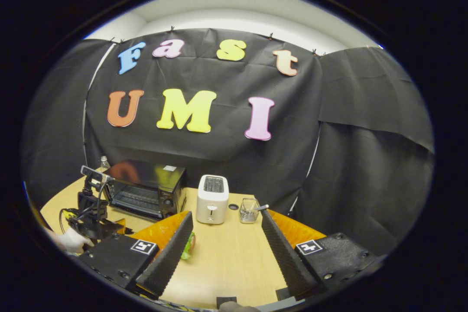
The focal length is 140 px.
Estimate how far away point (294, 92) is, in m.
0.737
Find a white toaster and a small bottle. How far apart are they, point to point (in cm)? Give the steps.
White toaster: pixel (213, 194), depth ~ 48.2 cm
Small bottle: pixel (105, 166), depth ~ 48.5 cm
Gap across the image ~ 53.9 cm
Depth gap = 48.5 - 48.2 = 0.3 cm
Total distance = sqrt(gap across the image**2 + depth gap**2) = sqrt(53.9**2 + 0.3**2) = 53.9 cm
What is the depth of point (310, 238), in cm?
7.2
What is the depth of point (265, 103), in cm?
76.3
